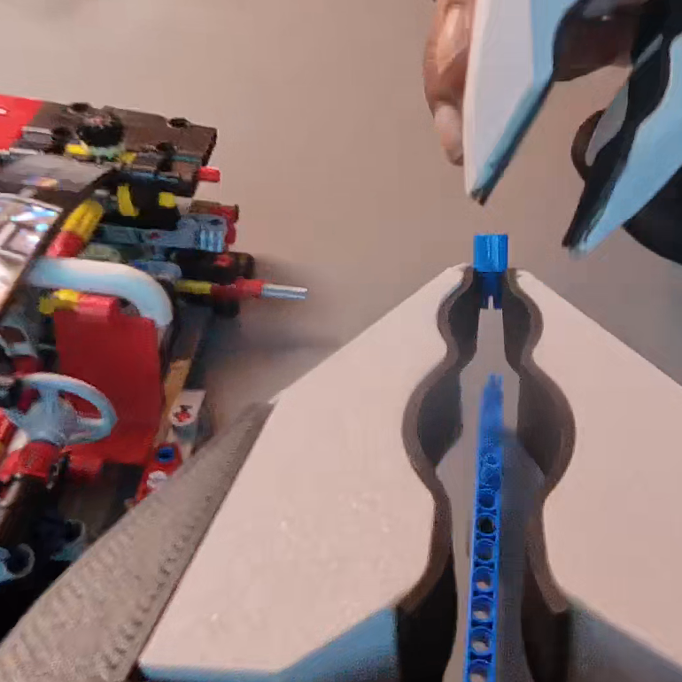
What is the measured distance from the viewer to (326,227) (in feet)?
1.014

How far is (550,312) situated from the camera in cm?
11.1

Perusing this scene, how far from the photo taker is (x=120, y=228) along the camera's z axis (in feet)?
0.903

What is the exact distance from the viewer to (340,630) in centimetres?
6.9
